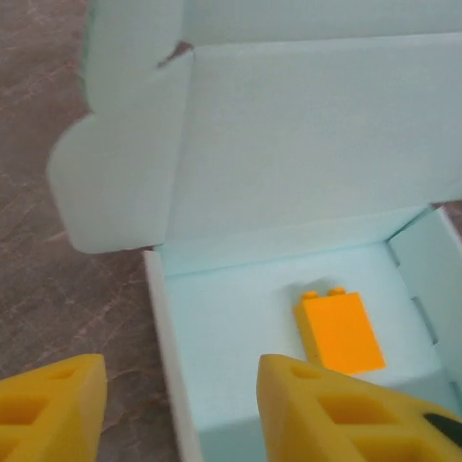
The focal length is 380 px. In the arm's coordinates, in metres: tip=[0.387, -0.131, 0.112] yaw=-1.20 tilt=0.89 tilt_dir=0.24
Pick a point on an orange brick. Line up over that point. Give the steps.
Orange brick: pixel (339, 331)
Going straight down, the gripper lands at: (152, 387)
Offset right in the picture ≈ 0.092 m
Offset up in the picture ≈ 0.025 m
Picture right, in the arm's axes = (cos(yaw), sin(yaw)) = (cos(-1.20), sin(-1.20)) = (0.362, -0.932)
Picture up, in the arm's axes = (-sin(yaw), cos(yaw)) = (0.932, 0.362)
Move = offset right · picture right + offset up · picture up = 0.092 · (0.362, -0.932) + 0.025 · (0.932, 0.362) = (0.057, -0.077) m
Goal = tip + move = (0.387, -0.131) + (0.057, -0.077) = (0.444, -0.208) m
Length of the move = √(0.057² + (-0.077)²) = 0.096 m
Lined up already (within 0.02 m)? 0.096 ≥ 0.02, so no
